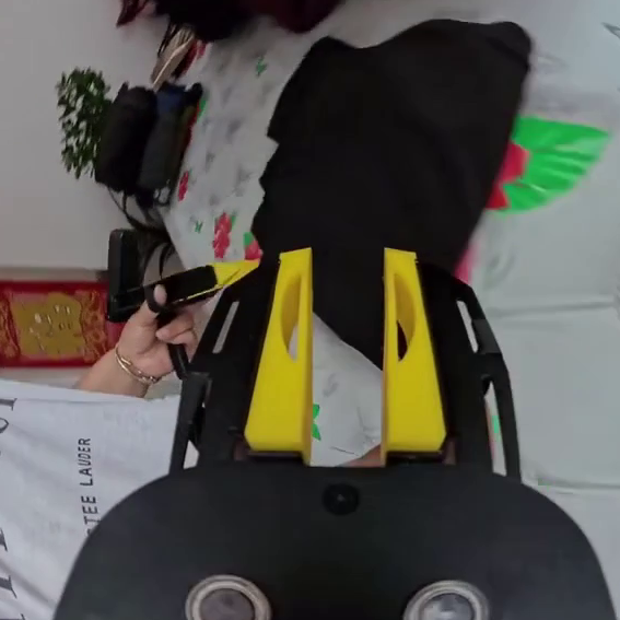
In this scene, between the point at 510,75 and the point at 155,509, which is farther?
the point at 510,75

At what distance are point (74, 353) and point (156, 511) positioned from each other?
2.599m

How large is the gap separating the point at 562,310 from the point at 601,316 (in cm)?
2.7

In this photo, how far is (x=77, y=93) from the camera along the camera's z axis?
79.0 centimetres

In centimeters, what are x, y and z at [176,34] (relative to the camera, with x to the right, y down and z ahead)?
(-58.6, -109.7, 85.8)

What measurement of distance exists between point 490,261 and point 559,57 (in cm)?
16.6

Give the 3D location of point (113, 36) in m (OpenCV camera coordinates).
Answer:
(-1.080, -1.350, 0.977)

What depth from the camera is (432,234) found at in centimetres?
20.7

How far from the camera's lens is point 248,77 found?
0.478 metres

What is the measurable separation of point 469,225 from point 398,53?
0.170 metres

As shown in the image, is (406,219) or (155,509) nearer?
(155,509)

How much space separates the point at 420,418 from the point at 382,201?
0.674 ft

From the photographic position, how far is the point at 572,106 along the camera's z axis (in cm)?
12.6

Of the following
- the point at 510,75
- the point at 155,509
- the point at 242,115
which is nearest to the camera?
the point at 155,509

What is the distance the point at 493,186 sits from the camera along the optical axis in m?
0.184

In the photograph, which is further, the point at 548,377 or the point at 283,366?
the point at 548,377

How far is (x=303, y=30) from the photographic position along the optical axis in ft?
1.106

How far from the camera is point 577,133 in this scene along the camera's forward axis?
130 millimetres

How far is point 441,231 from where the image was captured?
0.202 meters

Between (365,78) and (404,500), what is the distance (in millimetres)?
307

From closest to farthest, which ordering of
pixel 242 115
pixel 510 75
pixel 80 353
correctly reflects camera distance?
pixel 510 75 < pixel 242 115 < pixel 80 353

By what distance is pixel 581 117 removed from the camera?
12.4 centimetres

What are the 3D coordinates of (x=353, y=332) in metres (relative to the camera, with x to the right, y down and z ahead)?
(0.040, 0.021, 0.278)
